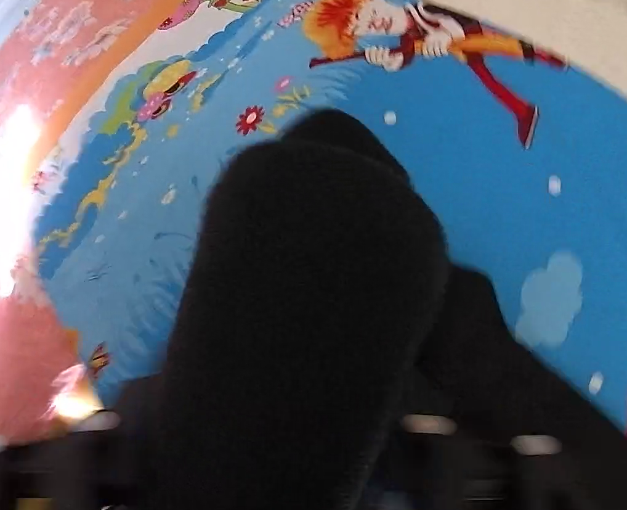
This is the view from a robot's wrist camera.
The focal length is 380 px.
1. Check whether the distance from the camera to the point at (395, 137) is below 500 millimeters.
Yep.
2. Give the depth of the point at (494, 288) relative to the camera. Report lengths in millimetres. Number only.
271
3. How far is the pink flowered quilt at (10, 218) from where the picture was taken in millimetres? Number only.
542
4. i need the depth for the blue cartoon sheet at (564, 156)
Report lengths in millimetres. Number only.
279
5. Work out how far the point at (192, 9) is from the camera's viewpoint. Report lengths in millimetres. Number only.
541
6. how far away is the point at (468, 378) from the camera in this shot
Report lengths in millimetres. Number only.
235
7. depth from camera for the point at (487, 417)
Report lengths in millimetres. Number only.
221
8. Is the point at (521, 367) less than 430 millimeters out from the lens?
Yep.
